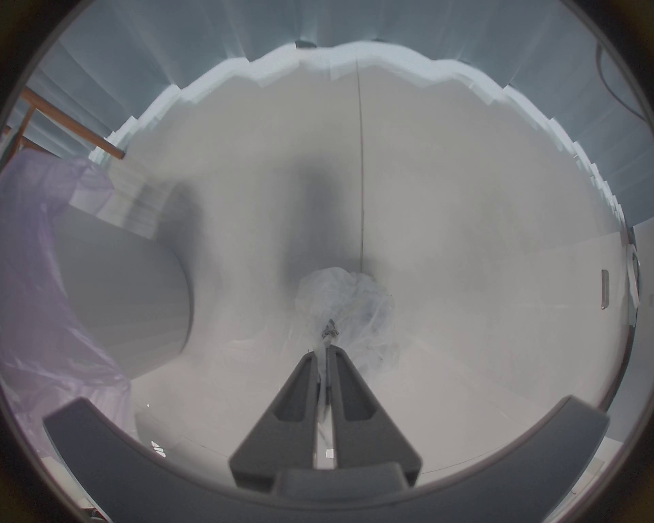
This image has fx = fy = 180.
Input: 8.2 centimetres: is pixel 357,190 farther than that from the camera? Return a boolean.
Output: true
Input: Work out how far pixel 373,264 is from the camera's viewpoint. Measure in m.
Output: About 0.184 metres.
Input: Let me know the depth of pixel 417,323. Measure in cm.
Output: About 16.9 centimetres from the camera.
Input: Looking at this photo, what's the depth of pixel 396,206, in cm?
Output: 19.3 centimetres or so.
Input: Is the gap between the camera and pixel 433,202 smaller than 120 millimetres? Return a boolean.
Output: false
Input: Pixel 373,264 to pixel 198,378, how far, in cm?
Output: Somewhere around 25.2 centimetres.
